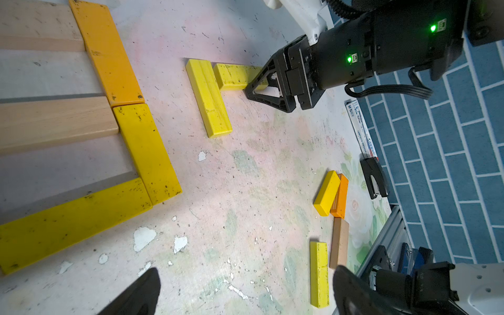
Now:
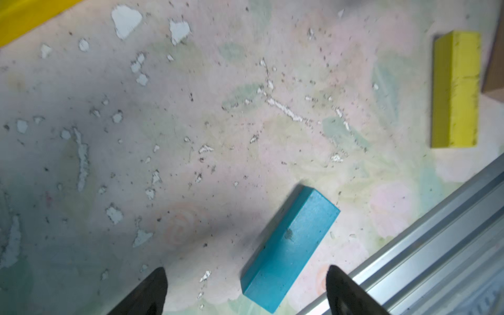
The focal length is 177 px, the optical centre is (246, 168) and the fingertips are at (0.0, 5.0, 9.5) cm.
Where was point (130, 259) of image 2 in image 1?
out of view
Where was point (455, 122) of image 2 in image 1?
[320, 293]
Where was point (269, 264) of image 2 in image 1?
out of view
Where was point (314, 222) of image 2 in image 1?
out of view
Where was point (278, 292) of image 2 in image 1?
out of view
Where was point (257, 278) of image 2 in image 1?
out of view
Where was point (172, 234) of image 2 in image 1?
out of view
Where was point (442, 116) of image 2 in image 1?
[314, 288]
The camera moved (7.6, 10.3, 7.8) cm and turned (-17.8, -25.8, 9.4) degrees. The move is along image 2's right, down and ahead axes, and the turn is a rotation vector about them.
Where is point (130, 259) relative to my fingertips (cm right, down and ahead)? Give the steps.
Match in image 1: out of view, so can't triangulate
Estimated depth ≈ 12.6 cm
Right of the camera ≈ -8.3 cm
Down from the camera ≈ 6.0 cm
Offset = (right, down, depth) - fingertips = (-8.3, 6.0, 12.6) - (0.0, 5.0, 9.5) = (-8.3, 1.0, 3.1) cm
Would the fingertips close on that exact spot? no
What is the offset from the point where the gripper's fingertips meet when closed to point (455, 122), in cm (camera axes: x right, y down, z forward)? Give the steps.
Match in image 1: (320, 293)
Lens distortion: small, but non-square pixels can throw off triangulation
Estimated depth ≈ 14.7 cm
Right of the camera ≈ 17.4 cm
Down from the camera ≈ -3.6 cm
Offset = (right, down, depth) - fingertips = (17.4, -3.6, 14.7) - (0.0, 5.0, 9.5) = (17.4, -8.6, 5.2) cm
Would the fingertips close on that exact spot? no
